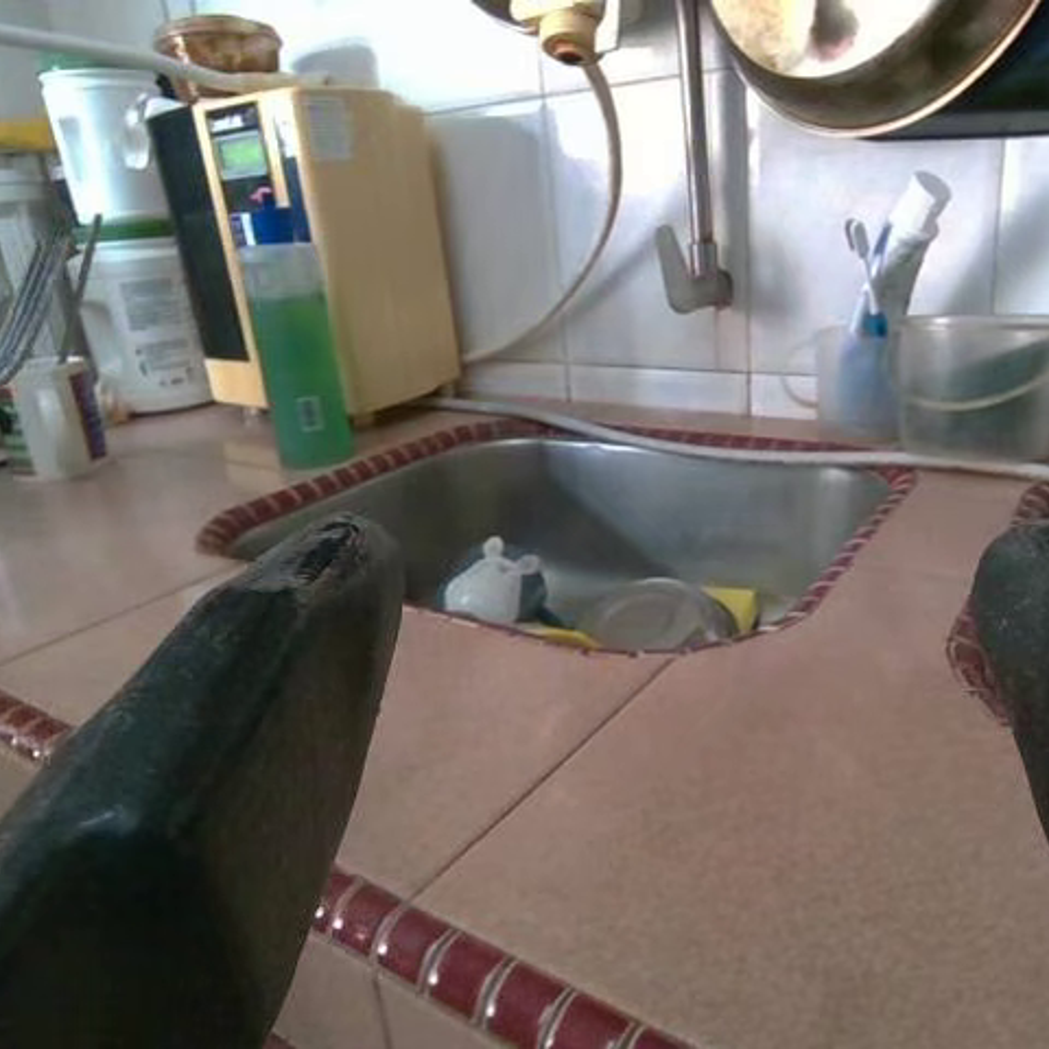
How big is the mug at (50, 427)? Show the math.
Physical size ≈ 9.6 cm
Opposite edges: (35, 358), (62, 478)
Apparent size = sqrt((62 - 35)^2 + (478 - 358)^2) = 123 px
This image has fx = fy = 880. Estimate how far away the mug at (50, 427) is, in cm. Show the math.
Distance = focal length * physical size / apparent size = 880 * 9.6 / 123 = 68.7 cm
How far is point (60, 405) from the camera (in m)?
0.69
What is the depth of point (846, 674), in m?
0.35
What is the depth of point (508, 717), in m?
0.33
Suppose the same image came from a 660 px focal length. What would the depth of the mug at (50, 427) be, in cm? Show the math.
Distance = focal length * physical size / apparent size = 660 * 9.6 / 123 = 51.5 cm
